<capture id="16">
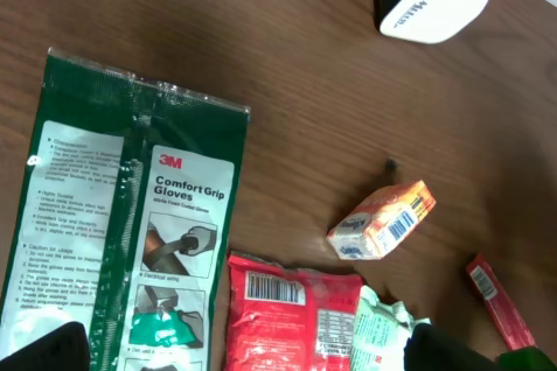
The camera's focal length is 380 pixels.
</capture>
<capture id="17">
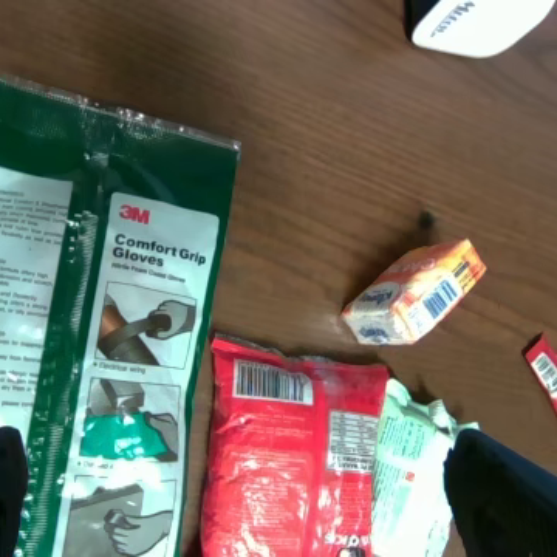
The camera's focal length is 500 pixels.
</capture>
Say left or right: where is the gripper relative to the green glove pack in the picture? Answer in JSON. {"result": "right"}
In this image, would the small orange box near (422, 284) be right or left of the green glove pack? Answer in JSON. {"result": "right"}
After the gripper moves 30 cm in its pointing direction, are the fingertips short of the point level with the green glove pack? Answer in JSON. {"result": false}
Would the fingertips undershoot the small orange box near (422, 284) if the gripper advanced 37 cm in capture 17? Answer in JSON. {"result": false}
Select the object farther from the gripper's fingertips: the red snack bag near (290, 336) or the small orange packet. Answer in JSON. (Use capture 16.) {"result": "small orange packet"}
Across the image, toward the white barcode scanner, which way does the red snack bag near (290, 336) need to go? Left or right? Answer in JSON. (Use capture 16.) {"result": "right"}
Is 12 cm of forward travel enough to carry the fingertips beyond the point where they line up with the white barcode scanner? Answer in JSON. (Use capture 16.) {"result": false}
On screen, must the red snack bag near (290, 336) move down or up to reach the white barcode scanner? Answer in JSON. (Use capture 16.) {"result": "up"}
